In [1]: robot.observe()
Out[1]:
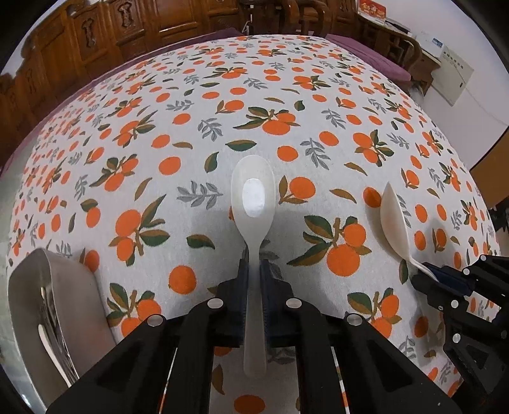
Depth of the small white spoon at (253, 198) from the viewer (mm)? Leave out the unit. 144
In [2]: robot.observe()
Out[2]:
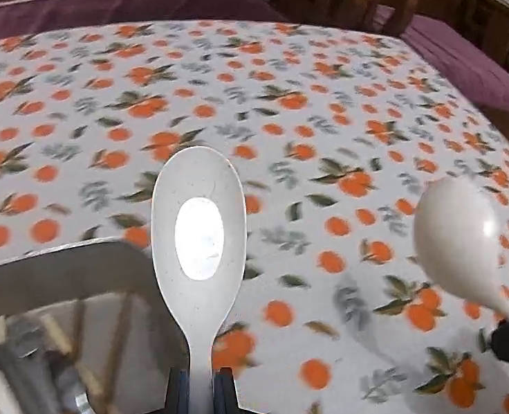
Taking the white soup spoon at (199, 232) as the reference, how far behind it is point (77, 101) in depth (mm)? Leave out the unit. 265
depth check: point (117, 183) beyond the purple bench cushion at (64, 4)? No
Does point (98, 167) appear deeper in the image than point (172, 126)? No
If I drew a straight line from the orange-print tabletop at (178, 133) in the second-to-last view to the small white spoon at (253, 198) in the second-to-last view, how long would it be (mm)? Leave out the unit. 111
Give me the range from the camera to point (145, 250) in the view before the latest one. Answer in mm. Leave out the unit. 132
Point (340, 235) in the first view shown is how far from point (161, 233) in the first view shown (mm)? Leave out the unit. 136
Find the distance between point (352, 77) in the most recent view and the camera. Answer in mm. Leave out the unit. 569
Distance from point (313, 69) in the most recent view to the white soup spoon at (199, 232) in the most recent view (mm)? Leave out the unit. 465
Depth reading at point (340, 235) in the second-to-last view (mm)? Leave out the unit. 139
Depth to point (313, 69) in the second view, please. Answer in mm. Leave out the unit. 558
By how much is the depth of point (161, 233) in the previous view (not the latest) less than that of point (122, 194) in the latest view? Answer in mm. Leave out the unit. 194
